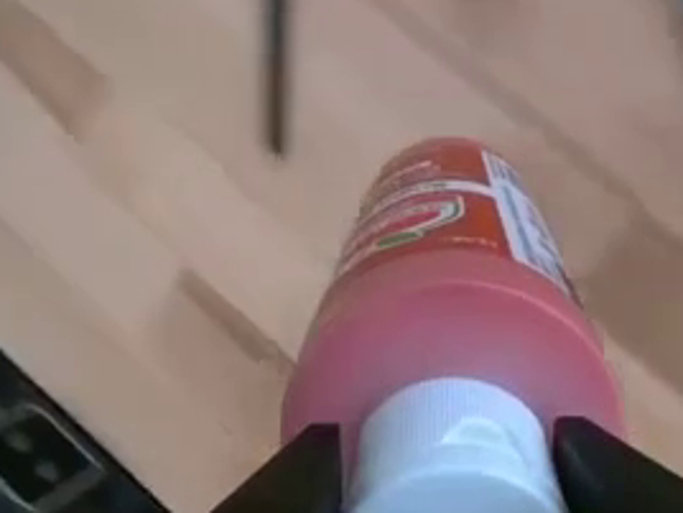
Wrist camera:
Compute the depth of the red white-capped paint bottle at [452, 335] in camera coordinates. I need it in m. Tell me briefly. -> It's roughly 0.110 m from the lens.
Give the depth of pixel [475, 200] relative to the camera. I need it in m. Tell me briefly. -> 0.157 m from the camera.
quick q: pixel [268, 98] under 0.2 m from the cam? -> No.
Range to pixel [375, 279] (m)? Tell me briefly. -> Close to 0.121 m.
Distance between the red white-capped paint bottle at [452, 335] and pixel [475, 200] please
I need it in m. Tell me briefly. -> Straight line: 0.053 m.
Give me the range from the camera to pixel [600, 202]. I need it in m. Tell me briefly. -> Approximately 0.282 m.
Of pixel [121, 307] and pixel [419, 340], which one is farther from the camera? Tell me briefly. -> Pixel [121, 307] lies farther out.
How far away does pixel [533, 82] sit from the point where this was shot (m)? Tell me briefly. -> 0.285 m, roughly.
